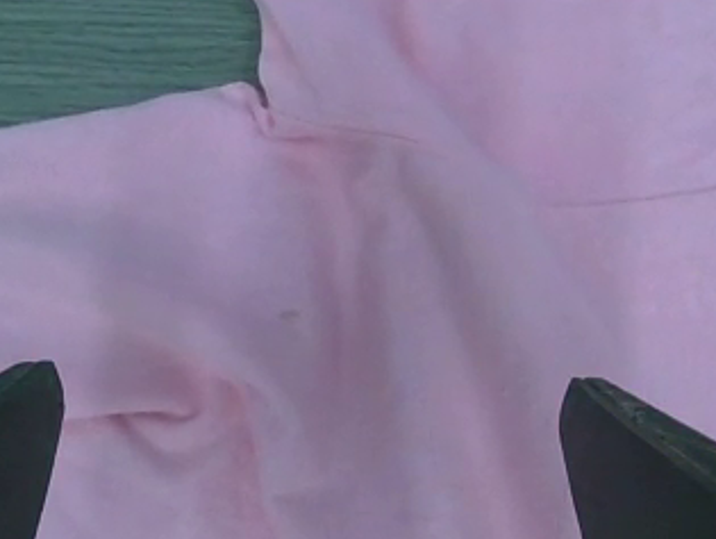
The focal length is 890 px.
Looking through the camera, the surface at column 157, row 396 is about 0.256 metres away.
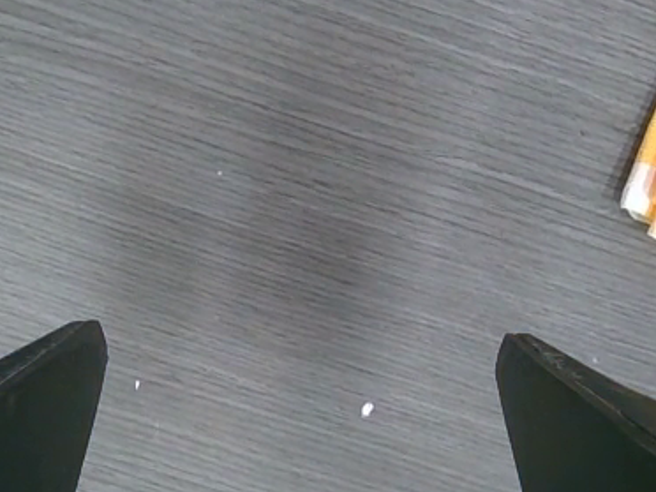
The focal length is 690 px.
Looking through the camera, the surface at column 498, row 246 is about 0.237 metres away.
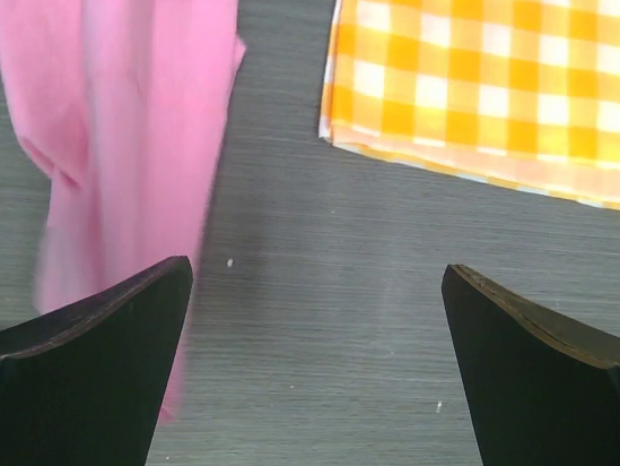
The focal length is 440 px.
Looking through the camera, the surface at column 322, row 284 is about 0.319 metres away.
